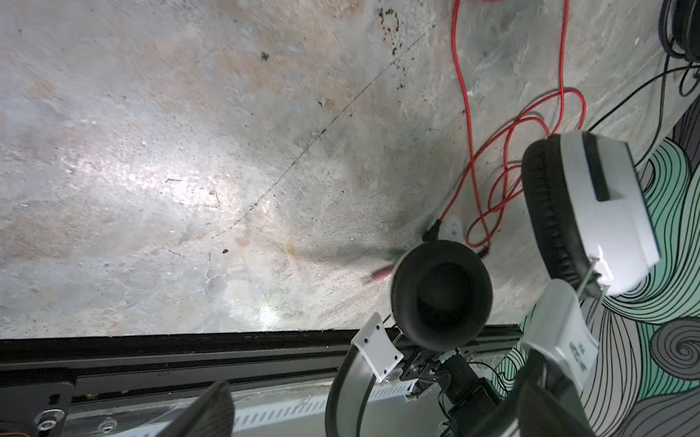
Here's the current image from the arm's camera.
If you stretched a string from the point at 5,144 straight to the point at 629,352, how long would it be, in millimetres?

Approximately 905 mm

How far from the camera would you say the point at 5,144 is, in millimetres?

Approximately 173 mm

What's the z-distance of the point at 9,60 from the camera, in millimetres?

Approximately 158 mm

Work out which of the point at 162,427 and the point at 629,352 is closer to the camera.

The point at 162,427

Which is further into the scene, the point at 57,377 or the point at 596,56?

The point at 596,56

